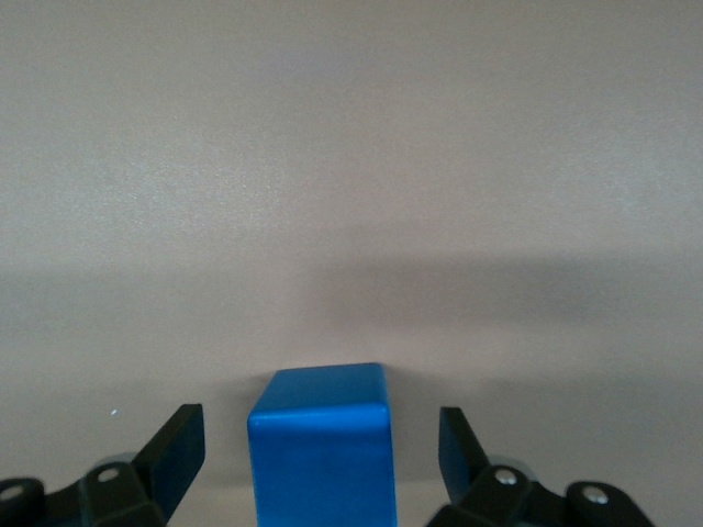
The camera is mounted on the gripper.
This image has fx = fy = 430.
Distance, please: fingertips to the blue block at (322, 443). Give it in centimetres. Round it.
2 centimetres
